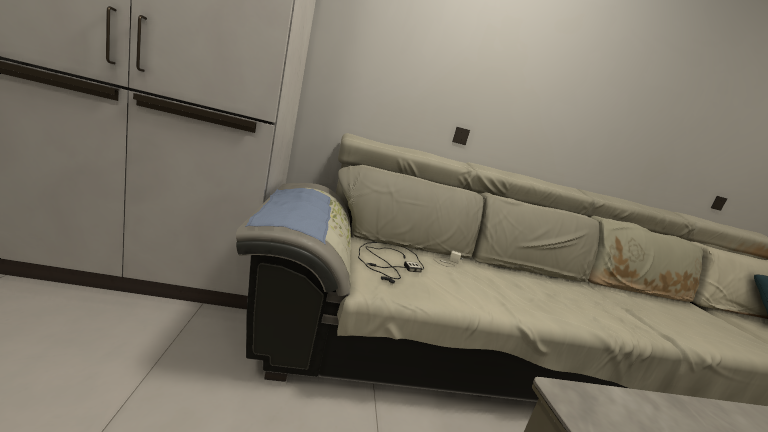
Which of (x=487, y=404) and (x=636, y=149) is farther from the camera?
(x=636, y=149)

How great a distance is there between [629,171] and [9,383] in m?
3.116

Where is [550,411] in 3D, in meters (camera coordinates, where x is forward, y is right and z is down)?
(0.778, 0.405, 0.475)

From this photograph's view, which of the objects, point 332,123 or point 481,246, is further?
point 332,123

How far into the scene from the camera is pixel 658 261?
72.98 inches

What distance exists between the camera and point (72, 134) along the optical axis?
124.6 cm

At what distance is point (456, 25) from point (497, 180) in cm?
89.1

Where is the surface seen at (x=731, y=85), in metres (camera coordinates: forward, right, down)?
(2.049, 2.225, -0.836)

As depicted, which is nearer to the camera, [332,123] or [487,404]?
[487,404]

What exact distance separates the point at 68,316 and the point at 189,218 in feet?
1.845

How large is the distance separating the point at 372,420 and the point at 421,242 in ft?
2.700

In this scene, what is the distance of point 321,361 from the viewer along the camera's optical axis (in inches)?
46.52

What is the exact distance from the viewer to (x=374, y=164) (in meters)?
1.740

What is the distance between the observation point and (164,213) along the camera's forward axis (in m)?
1.370

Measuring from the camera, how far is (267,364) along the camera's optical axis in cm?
115.8

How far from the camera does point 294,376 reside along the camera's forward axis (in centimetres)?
123.7

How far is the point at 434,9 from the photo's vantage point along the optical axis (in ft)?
5.720

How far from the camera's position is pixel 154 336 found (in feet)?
4.130

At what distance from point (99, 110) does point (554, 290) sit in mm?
2135

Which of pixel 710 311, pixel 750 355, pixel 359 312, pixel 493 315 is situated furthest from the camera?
pixel 710 311

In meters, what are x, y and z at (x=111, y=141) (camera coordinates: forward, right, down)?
(1.268, -1.080, -0.295)

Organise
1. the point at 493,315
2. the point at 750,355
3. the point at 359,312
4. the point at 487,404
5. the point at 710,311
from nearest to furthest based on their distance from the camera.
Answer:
the point at 359,312
the point at 493,315
the point at 487,404
the point at 750,355
the point at 710,311

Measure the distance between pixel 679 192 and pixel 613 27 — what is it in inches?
48.71
